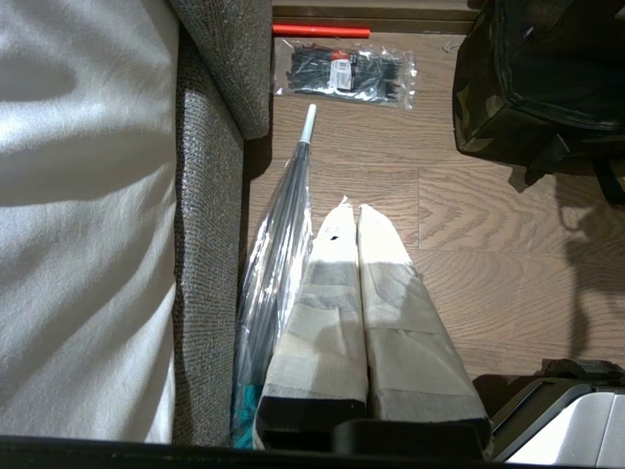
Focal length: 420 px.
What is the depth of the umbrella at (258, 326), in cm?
60.1
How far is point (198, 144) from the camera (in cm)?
35.6
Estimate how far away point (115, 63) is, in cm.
22.9
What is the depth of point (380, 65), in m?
0.695
